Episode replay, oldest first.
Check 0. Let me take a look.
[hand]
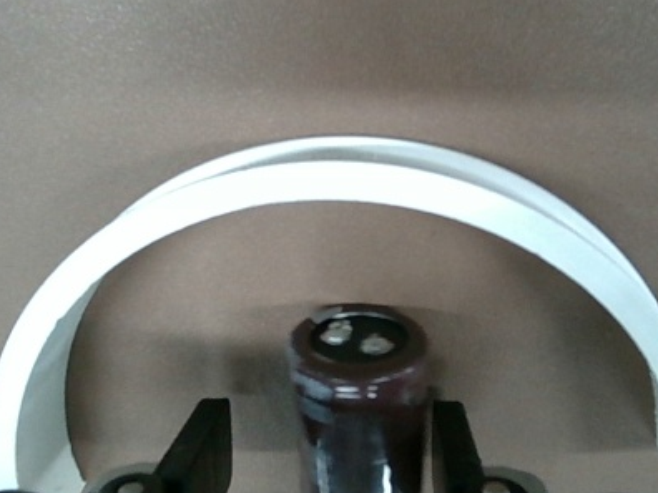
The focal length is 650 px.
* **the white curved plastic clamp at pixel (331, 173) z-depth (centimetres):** 11.7
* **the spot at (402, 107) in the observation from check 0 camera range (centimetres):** 13.3
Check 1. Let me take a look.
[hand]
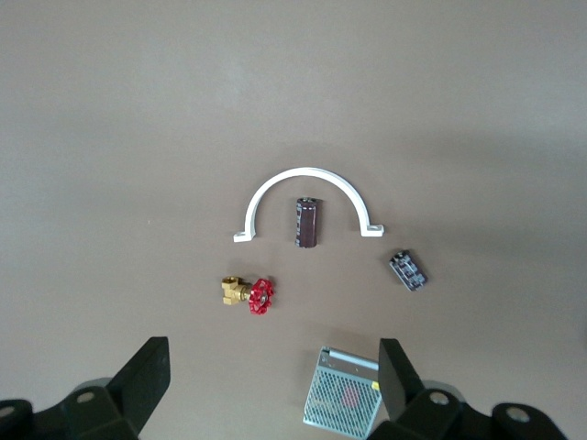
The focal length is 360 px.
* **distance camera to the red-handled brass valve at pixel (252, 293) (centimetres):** 48.4
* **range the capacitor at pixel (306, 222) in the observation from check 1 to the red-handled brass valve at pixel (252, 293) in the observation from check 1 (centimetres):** 12.4
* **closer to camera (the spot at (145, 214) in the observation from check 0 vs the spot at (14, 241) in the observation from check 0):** spot at (145, 214) in the observation from check 0
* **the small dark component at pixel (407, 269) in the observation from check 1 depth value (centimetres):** 44.8
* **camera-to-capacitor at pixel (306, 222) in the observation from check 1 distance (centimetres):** 45.9
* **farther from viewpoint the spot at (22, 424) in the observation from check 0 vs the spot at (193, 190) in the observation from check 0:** spot at (22, 424) in the observation from check 0
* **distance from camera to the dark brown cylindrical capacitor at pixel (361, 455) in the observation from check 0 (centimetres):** 13.7
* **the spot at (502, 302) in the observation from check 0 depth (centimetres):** 14.8
